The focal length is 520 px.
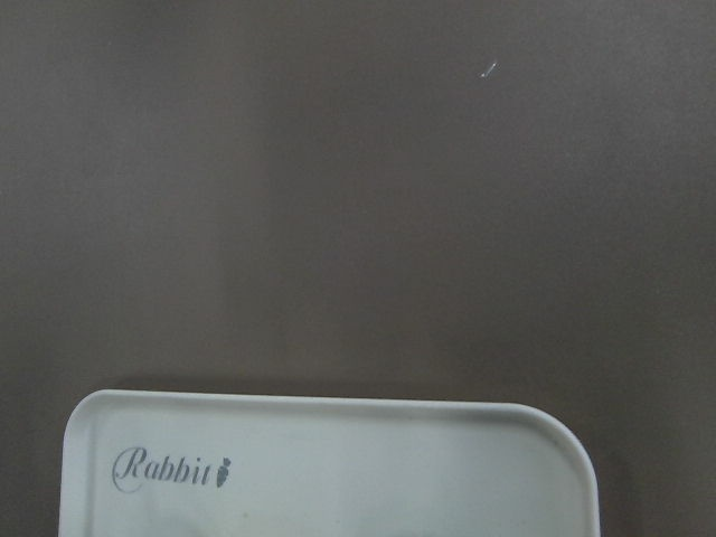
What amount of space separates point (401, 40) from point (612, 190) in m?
0.140

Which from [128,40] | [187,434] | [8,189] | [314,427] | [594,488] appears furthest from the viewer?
[8,189]

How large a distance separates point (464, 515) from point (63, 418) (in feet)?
0.883

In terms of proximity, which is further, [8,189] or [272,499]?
[8,189]

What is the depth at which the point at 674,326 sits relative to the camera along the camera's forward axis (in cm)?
22.7

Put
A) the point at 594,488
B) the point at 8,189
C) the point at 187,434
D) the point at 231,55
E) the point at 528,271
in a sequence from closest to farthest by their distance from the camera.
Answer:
1. the point at 594,488
2. the point at 528,271
3. the point at 187,434
4. the point at 231,55
5. the point at 8,189

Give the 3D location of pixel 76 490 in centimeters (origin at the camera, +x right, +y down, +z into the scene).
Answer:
(-17.9, 14.2, 32.6)

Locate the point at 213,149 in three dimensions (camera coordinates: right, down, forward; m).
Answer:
(-0.093, -0.074, 0.328)

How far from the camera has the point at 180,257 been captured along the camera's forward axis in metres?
0.327

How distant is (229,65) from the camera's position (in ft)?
1.084

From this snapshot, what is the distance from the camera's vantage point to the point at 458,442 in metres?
0.252

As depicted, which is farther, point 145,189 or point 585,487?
point 145,189

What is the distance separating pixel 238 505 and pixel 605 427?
7.78 inches

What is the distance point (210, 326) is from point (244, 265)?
0.042 meters

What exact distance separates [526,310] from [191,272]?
0.200m

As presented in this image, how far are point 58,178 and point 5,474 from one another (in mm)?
213

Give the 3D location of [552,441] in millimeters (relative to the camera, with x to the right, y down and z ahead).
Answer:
(88, 80, 236)

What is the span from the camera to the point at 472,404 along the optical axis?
0.810ft

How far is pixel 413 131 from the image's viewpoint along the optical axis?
0.281m

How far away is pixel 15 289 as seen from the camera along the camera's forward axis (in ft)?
1.241

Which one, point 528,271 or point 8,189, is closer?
point 528,271

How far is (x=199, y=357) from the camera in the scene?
0.313 m

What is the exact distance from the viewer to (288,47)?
0.316 m
